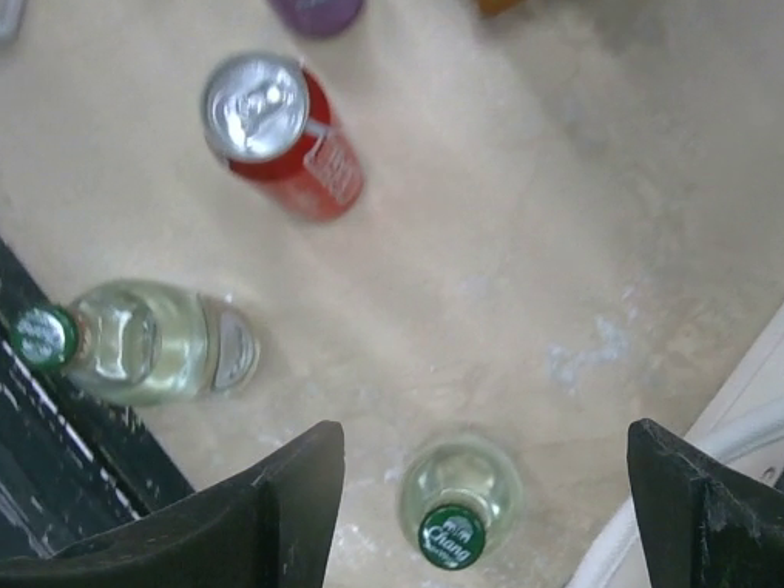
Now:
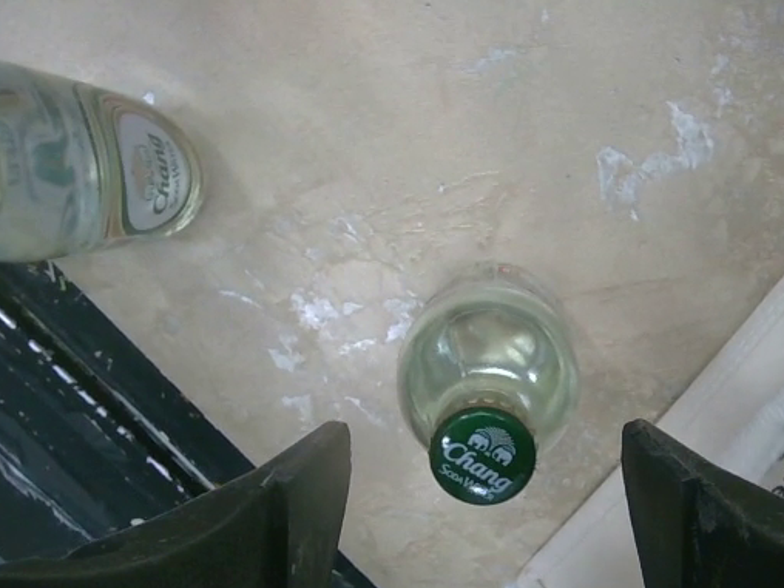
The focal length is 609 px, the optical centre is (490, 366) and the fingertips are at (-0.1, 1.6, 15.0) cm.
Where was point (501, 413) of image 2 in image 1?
[466, 509]
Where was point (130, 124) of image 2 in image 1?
[225, 319]
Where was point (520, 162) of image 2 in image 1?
[489, 351]
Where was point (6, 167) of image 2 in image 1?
[155, 347]
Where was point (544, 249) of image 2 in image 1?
[505, 413]
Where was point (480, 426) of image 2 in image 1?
[451, 515]
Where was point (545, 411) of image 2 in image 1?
[500, 521]
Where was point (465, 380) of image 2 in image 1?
[443, 493]
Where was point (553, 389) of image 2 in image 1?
[506, 508]
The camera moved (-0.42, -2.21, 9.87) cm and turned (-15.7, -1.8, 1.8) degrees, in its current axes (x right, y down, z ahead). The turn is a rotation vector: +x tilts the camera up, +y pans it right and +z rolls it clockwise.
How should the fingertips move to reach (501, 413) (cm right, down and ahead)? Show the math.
Same point in image 1: (466, 509)
Lens distortion: small
Corrected for the turn = (466, 509) rotated by (15.7, 1.8, -1.8) degrees = (487, 340)
Parallax in y = 340 - 413 = -73 px
Pixels from centre = 340 - 366 = -26 px
Depth = (focal length * move down - pixels from centre * move ahead) / parallax = (609 * (-2.21) - (-26) * 9.87) / (-73) = (-1345.89 - (-256.62)) / (-73) = -1089.27 / (-73) = 14.9 cm
Right of the camera = (x - centre x) * depth / focal length = (501 - 490) * 14.9 / 609 = 0.3 cm
Down from the camera = (y - centre y) * depth / focal length = (413 - 366) * 14.9 / 609 = 1.1 cm
Offset = (right, down, depth) - fingertips = (0.3, 1.1, 14.9) - (-0.1, 1.6, 15.0) = (0.4, -0.5, -0.1) cm
Is that point where the fingertips would close? yes
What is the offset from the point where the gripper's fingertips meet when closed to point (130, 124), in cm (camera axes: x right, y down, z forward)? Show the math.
Same point in image 1: (225, 319)
Lens distortion: small
Corrected for the turn = (225, 319) rotated by (15.7, 1.8, -1.8) degrees = (229, 154)
Parallax in x = 229 - 130 = 99 px
Pixels from centre = 229 - 490 = -261 px
Depth = (focal length * move right - pixels from centre * move ahead) / parallax = (609 * (-0.42) - (-261) * 9.87) / 99 = (-255.78 - (-2576.07)) / 99 = 2320.29 / 99 = 23.4 cm
Right of the camera: about -14.1 cm
Down from the camera: about -9.5 cm
Offset = (right, down, depth) - fingertips = (-14.1, -9.5, 23.4) - (-0.1, 1.6, 15.0) = (-14.0, -11.1, 8.4) cm
Is that point where the fingertips would close? no
